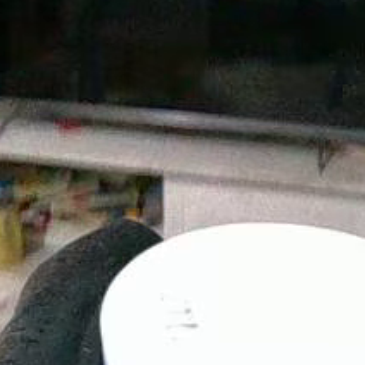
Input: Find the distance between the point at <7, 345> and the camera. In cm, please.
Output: Somewhere near 6.8cm.
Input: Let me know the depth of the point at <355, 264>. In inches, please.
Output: The camera is 2.8in from the point at <355, 264>.
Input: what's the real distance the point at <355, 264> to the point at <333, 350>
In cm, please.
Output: Straight line: 1.4cm.
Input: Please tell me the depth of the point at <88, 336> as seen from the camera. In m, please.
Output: The depth is 0.068m.
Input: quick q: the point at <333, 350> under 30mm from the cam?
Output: no
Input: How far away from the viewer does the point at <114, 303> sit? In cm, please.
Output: 6.7cm or so.
